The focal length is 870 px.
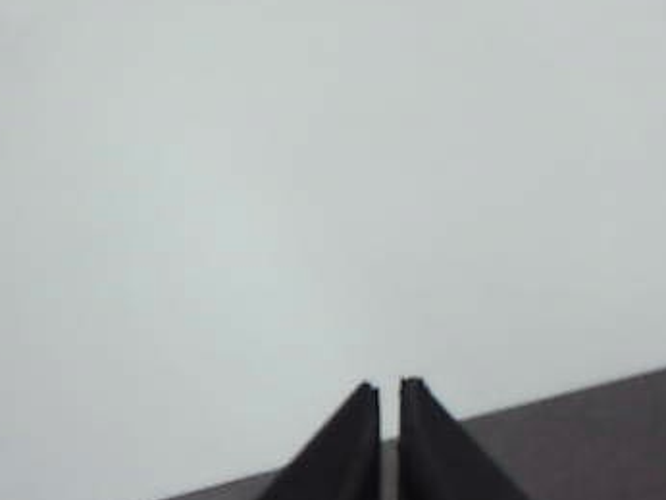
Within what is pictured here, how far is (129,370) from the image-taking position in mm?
859

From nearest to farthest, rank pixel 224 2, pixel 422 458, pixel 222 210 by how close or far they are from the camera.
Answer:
pixel 422 458, pixel 224 2, pixel 222 210

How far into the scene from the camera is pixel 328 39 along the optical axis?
0.74 meters

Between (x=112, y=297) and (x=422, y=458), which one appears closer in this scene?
(x=422, y=458)

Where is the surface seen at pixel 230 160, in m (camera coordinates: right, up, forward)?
(-0.093, 0.081, 0.786)

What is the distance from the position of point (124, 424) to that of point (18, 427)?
0.11 metres

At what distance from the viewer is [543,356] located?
30.54 inches

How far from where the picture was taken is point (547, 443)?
27.76 inches

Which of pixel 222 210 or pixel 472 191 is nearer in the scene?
pixel 472 191

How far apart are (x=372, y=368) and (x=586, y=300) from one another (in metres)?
0.20

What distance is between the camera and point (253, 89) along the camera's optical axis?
765 millimetres

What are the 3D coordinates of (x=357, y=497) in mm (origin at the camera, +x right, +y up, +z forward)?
(3, -26, 94)

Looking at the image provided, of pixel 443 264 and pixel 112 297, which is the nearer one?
pixel 443 264

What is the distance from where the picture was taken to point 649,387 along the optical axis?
2.403 feet

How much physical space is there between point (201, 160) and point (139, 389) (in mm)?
237

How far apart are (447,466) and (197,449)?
2.634ft

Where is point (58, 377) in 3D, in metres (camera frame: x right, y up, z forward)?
(-0.265, -0.124, 0.872)

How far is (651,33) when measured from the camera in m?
0.69

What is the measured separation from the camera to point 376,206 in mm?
773

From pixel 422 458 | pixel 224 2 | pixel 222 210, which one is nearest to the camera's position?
pixel 422 458

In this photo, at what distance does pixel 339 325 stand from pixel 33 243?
0.981 feet

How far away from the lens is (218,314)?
0.83 meters

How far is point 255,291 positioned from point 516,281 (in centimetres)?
24.2
